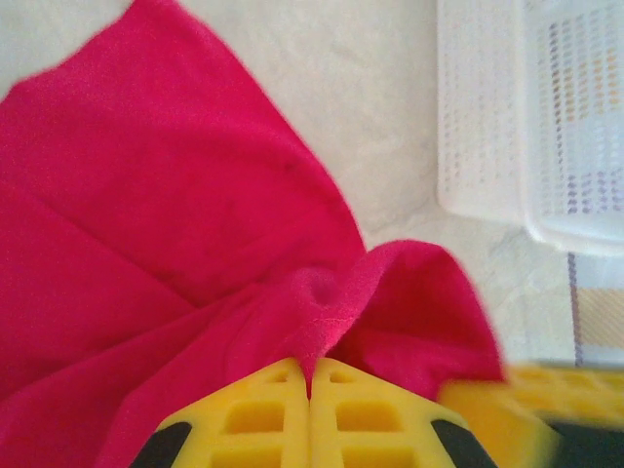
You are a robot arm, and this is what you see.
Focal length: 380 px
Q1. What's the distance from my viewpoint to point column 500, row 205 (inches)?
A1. 12 inches.

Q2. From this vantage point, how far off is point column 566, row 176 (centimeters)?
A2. 47 centimeters.

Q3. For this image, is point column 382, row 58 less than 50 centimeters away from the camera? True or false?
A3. True.

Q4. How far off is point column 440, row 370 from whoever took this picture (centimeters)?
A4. 14 centimeters.

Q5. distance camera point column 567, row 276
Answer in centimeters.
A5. 55 centimeters.

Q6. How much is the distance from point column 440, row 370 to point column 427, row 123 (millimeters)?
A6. 305 millimeters.

